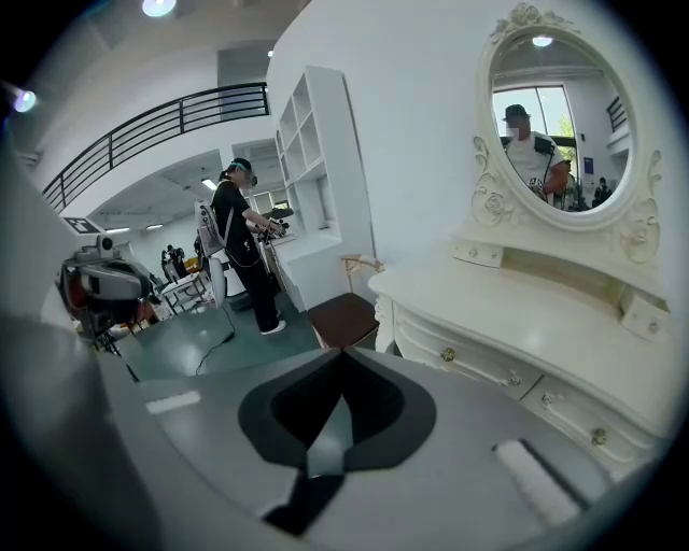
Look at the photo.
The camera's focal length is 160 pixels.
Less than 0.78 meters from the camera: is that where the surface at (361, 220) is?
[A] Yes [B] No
[B]

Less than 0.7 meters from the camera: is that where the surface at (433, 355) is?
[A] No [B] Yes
[B]

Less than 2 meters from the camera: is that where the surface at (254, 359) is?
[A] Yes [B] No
[A]

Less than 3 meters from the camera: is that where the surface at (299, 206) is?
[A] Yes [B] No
[A]

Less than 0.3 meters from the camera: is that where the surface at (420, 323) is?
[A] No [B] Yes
[A]

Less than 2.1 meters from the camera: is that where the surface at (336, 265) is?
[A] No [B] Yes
[B]

